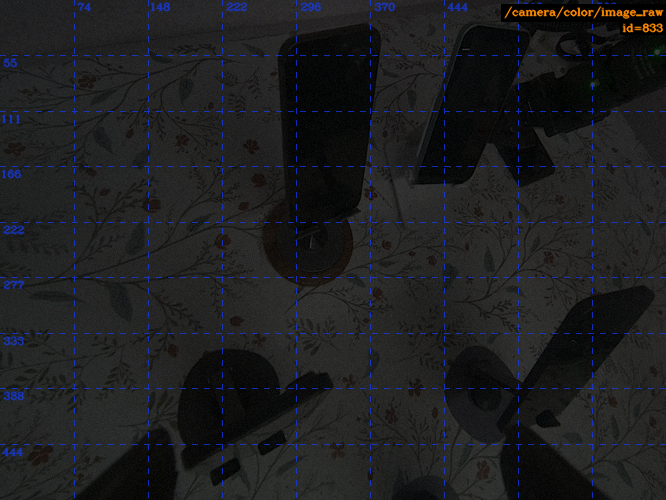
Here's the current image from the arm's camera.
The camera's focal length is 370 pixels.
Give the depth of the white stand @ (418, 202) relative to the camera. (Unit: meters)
Approximately 0.424 metres.
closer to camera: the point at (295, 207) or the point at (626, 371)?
The point at (295, 207) is closer.
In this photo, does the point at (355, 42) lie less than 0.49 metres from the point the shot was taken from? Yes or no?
yes
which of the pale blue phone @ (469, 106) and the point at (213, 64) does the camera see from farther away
The point at (213, 64) lies farther out.
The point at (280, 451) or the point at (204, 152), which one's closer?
It's the point at (280, 451).
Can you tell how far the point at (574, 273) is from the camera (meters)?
0.456 metres, roughly.
